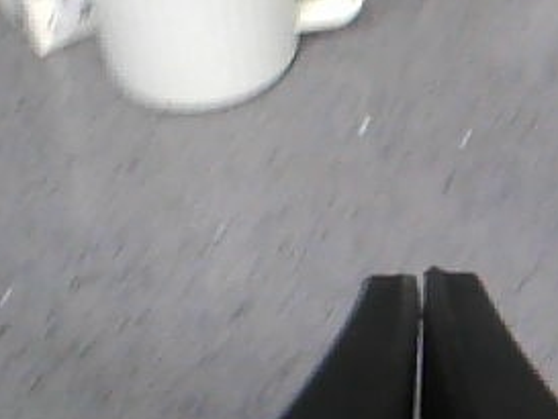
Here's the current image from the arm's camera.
shallower of the spot at pixel (43,411) and the spot at pixel (125,162):
The spot at pixel (43,411).
distance from camera to the spot at pixel (540,33):
418 millimetres.
measured depth of the spot at pixel (528,148):
369 millimetres.
farther object (the spot at pixel (68,13) | the spot at pixel (182,334)):
The spot at pixel (68,13).
measured depth of the spot at pixel (368,86):
402 millimetres.
